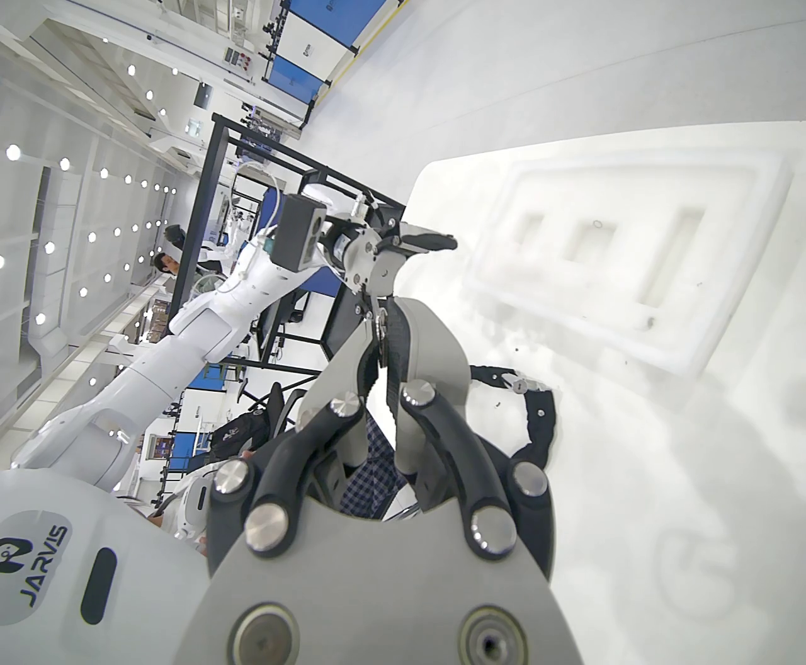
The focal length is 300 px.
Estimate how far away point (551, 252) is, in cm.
37.8
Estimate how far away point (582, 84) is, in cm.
109.9
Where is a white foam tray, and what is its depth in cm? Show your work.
Pixel: (639, 252)
Edge pixels: (583, 333), (661, 149)
Apparent size = √((661 - 583)² + (333 - 149)²) = 200 px
Actual size ≈ 21.5 cm
Distance = focal length · actual size / apparent size = 300 · 21.5 / 200 = 32.2 cm
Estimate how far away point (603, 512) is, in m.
0.294
